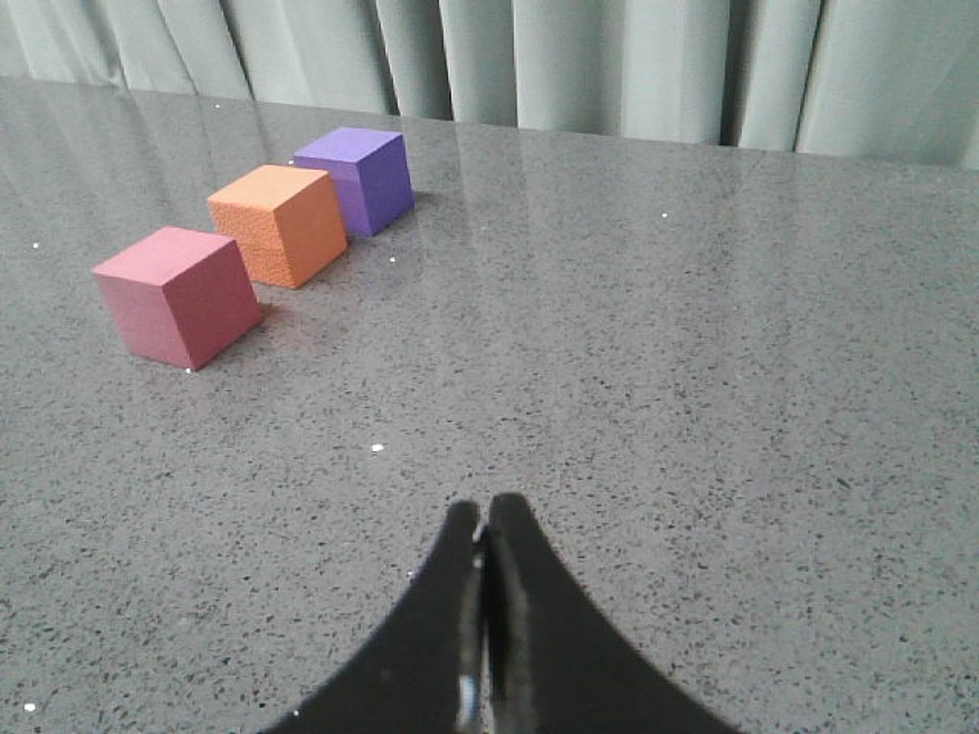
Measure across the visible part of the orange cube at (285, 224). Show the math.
True size ≈ 8.6 cm
Opposite edges: (254, 169), (314, 274)
Apparent size = √((314 − 254)² + (274 − 169)²) = 121 px
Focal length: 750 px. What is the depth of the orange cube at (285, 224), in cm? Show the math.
Depth = focal length × true size / apparent size = 750 × 8.6 / 121 = 53.3 cm
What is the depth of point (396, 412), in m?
0.396
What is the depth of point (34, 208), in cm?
68.9
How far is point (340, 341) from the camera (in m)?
0.456
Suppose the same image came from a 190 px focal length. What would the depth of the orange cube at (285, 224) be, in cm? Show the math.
Depth = focal length × true size / apparent size = 190 × 8.6 / 121 = 13.5 cm
